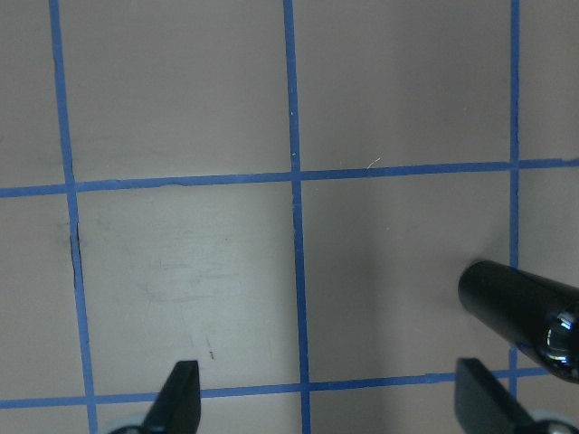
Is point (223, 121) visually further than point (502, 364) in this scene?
No

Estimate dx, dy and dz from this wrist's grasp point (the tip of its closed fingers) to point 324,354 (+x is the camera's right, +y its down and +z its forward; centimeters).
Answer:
(2.3, 9.8, 31.1)

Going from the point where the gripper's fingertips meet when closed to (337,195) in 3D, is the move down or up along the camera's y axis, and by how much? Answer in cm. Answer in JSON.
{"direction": "up", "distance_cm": 8.1}

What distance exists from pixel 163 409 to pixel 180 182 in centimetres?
35.7

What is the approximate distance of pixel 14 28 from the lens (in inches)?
16.82

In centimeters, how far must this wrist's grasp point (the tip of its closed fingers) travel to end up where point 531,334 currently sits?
24.5

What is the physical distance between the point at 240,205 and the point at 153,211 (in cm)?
9.3

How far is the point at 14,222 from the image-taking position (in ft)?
1.463

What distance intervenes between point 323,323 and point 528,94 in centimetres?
33.5

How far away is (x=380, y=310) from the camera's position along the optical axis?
18.46 inches

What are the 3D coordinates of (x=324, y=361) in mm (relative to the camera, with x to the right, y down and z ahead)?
(35, 164, 472)

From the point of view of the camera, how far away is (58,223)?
448 millimetres

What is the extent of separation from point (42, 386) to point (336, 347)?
331 mm

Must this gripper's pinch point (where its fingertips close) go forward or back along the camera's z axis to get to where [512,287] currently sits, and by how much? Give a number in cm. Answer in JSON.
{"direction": "forward", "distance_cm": 21.8}

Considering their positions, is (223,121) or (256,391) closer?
(223,121)

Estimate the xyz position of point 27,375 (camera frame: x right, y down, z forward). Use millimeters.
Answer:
(-295, 177, 462)

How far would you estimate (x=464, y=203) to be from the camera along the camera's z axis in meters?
0.461

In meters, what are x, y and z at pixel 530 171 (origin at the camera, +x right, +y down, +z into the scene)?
(0.261, -0.050, 0.460)

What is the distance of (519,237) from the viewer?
46.7 centimetres

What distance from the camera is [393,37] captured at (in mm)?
441

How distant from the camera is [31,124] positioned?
1.433 ft

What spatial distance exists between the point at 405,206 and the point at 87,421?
430 mm

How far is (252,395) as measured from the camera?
0.473m

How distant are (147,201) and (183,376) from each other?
0.346 metres
